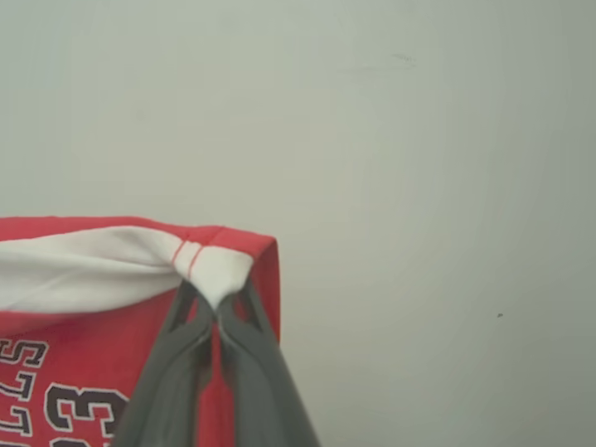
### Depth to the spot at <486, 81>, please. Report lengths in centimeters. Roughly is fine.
47

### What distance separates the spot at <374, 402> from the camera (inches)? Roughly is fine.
22

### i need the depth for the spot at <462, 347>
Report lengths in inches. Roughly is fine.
22

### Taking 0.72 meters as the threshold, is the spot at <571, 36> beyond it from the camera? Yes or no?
no

